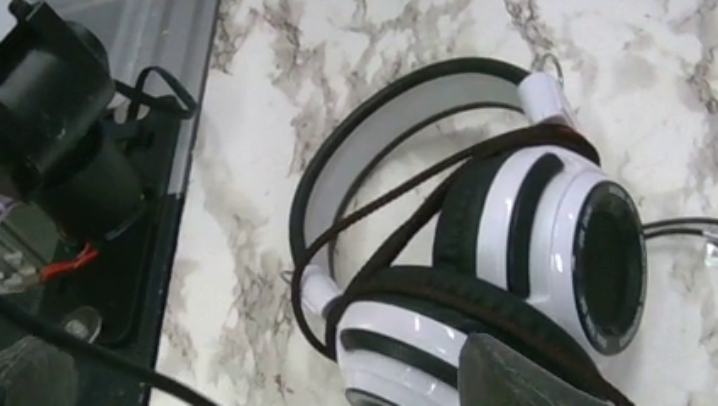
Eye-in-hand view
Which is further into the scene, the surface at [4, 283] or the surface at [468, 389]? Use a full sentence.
Out of the surface at [4, 283] and the surface at [468, 389], the one further from the camera is the surface at [4, 283].
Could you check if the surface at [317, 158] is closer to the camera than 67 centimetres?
yes
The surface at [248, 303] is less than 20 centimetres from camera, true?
no
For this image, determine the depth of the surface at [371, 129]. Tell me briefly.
The surface at [371, 129] is at a depth of 41.7 centimetres.
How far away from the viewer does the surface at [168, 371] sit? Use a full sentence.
The surface at [168, 371] lies at roughly 38.7 centimetres from the camera.
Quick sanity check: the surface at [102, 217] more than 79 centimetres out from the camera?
no
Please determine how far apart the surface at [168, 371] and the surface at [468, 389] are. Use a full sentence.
The direct distance between the surface at [168, 371] and the surface at [468, 389] works out to 27.8 centimetres.
